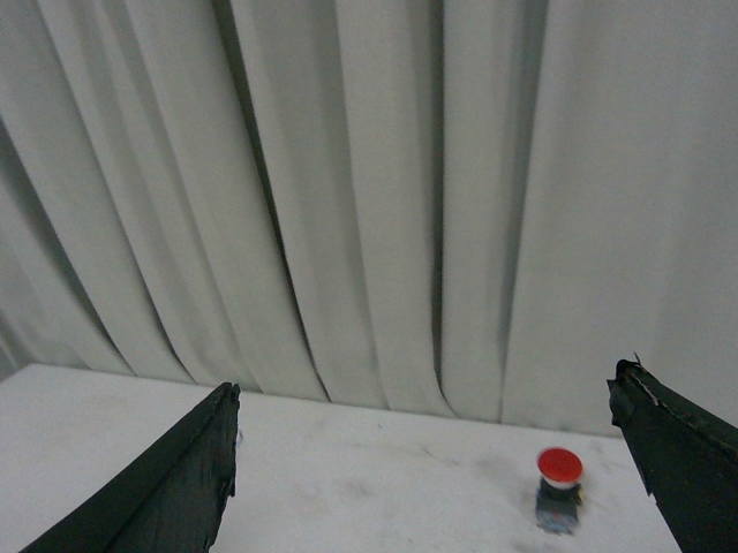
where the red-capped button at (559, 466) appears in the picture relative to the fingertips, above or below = below
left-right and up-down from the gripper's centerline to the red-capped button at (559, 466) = 6.3 inches to the right, 10.8 inches down
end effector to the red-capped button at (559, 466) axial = 7.6 inches
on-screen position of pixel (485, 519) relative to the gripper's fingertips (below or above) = below
